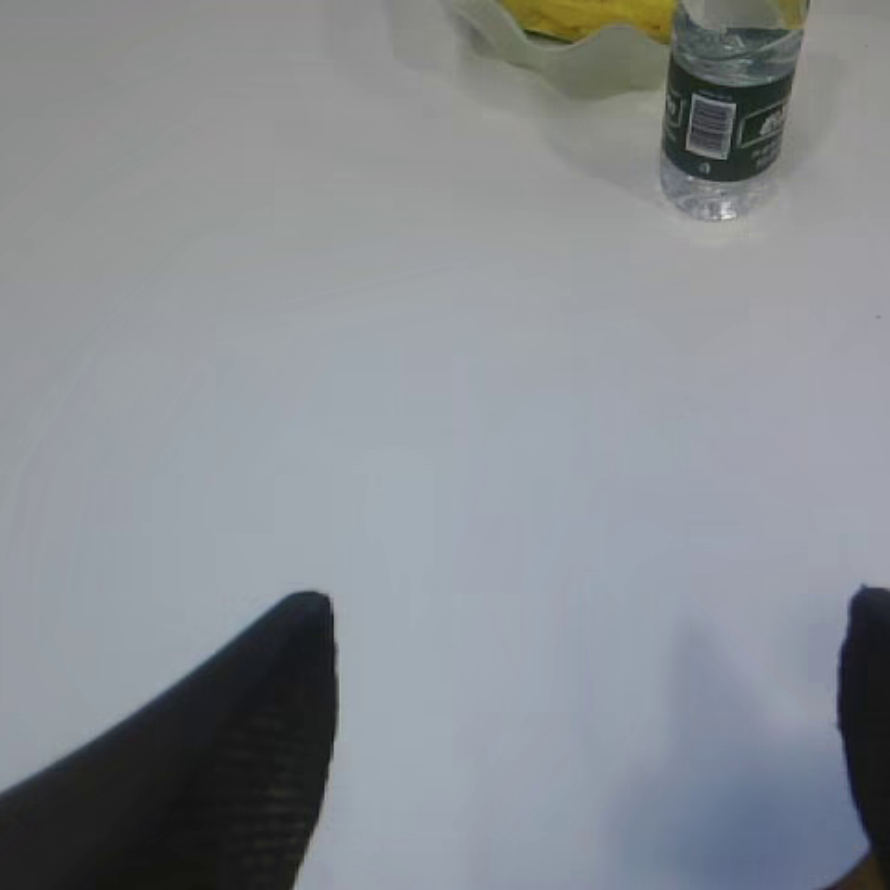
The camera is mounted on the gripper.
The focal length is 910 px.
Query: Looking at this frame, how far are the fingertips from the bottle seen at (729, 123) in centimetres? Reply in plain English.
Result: Close to 36 cm.
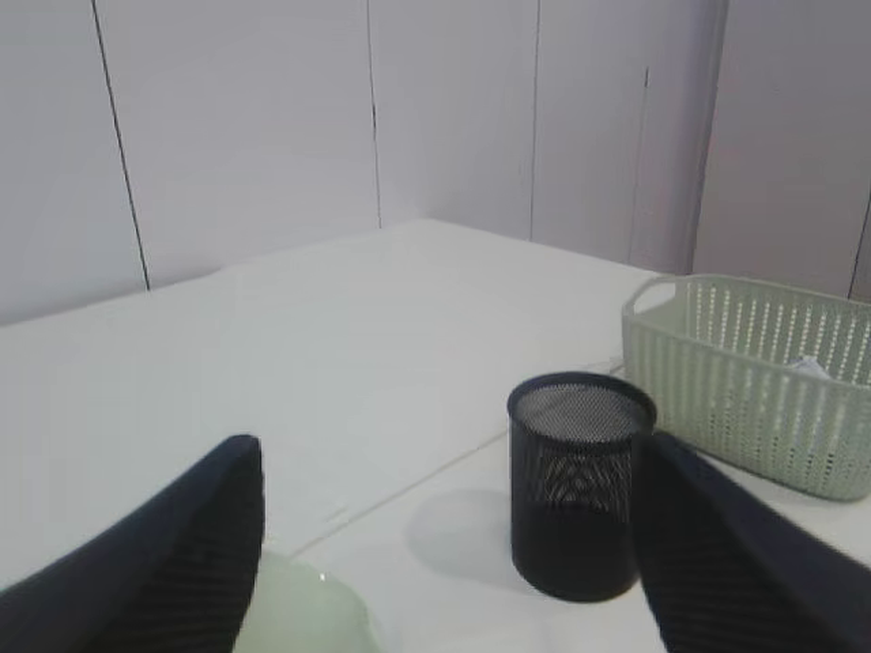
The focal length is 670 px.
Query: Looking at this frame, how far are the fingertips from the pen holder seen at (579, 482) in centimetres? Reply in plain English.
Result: Close to 25 cm.
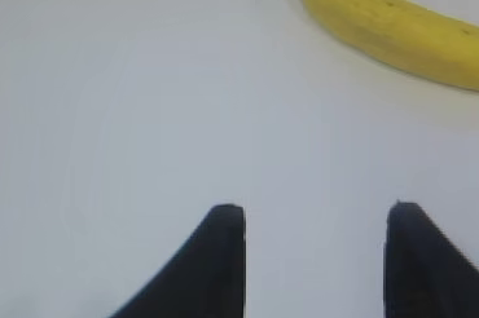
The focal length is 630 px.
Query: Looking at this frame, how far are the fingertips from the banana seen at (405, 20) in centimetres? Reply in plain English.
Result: Close to 29 cm.
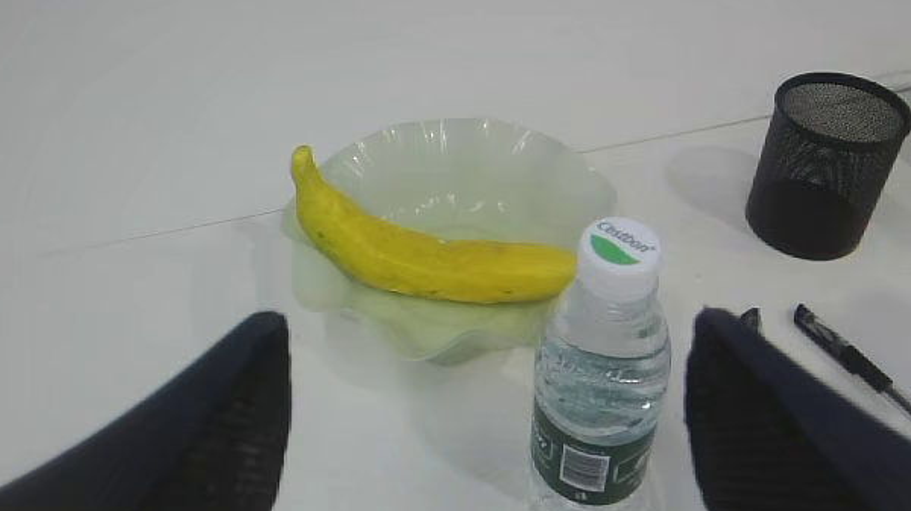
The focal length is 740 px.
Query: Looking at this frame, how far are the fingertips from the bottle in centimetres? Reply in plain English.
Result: Close to 21 cm.
